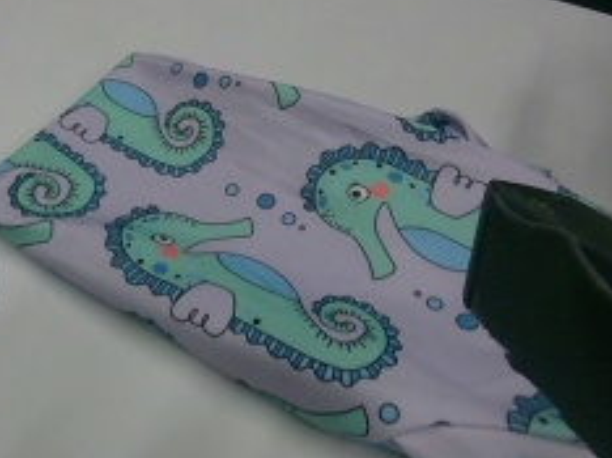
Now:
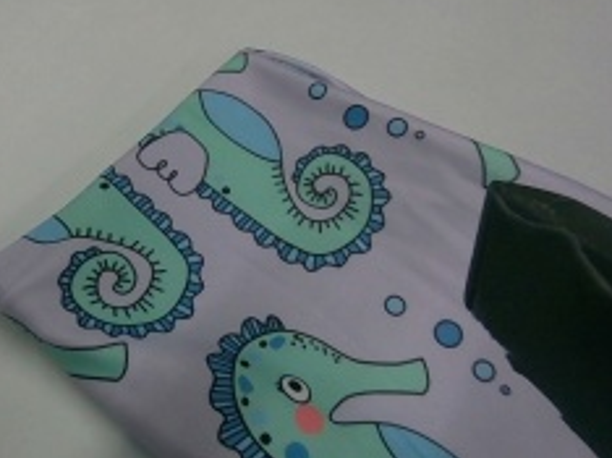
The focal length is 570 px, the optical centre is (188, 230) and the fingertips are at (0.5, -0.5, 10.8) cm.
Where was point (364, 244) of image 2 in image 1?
[211, 157]
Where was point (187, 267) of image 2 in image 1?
[94, 182]
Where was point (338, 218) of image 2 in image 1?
[194, 144]
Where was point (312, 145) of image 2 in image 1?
[175, 102]
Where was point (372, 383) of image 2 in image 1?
[215, 234]
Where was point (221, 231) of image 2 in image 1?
[117, 160]
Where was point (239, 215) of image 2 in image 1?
[129, 150]
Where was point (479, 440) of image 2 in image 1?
[281, 255]
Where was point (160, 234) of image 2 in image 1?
[76, 165]
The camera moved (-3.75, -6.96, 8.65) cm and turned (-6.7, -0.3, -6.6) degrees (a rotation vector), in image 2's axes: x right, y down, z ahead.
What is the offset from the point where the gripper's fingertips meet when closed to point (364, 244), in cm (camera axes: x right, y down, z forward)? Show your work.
In image 1: (211, 157)
Lens distortion: small
Corrected for the turn = (211, 157) rotated by (6.7, 0.3, 6.6) degrees = (227, 91)
Disparity in y = 91 - 244 = -153 px
Pixels from centre = 91 - 230 = -139 px
Depth = (focal length * move down - pixels from centre * move ahead) / disparity = (570 * (-6.96) - (-139) * 8.65) / (-153) = (-3967.2 - (-1202.35)) / (-153) = -2764.85 / (-153) = 18.1 cm
Right of the camera = (x - centre x) * depth / focal length = (364 - 188) * 18.1 / 570 = 5.6 cm
Down from the camera = (y - centre y) * depth / focal length = (244 - 230) * 18.1 / 570 = 0.4 cm
From the fingertips = (right, down, depth) - fingertips = (5.6, 0.4, 18.1) - (0.5, -0.5, 10.8) = (5.1, 0.9, 7.3) cm
Between the fingers? no
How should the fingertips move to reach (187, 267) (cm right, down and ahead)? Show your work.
In image 1: (94, 182)
Lens distortion: small
Corrected for the turn = (94, 182) rotated by (6.7, 0.3, 6.6) degrees = (106, 104)
Disparity in y = 104 - 267 = -163 px
Pixels from centre = 104 - 230 = -126 px
Depth = (focal length * move down - pixels from centre * move ahead) / disparity = (570 * (-6.96) - (-126) * 8.65) / (-163) = (-3967.2 - (-1089.9)) / (-163) = -2877.3 / (-163) = 17.7 cm
Right of the camera = (x - centre x) * depth / focal length = (187 - 188) * 17.7 / 570 = 0.0 cm
Down from the camera = (y - centre y) * depth / focal length = (267 - 230) * 17.7 / 570 = 1.1 cm
From the fingertips = (right, down, depth) - fingertips = (0.0, 1.1, 17.7) - (0.5, -0.5, 10.8) = (-0.5, 1.6, 6.9) cm
Between the fingers? no
